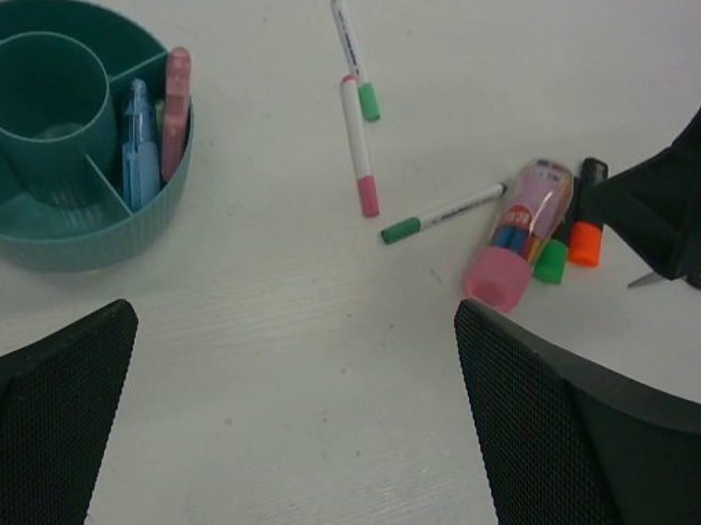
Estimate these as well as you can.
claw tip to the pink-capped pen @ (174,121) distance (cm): 18.9
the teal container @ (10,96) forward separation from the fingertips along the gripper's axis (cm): 17.1
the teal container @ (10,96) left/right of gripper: left
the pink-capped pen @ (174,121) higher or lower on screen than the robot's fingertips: higher
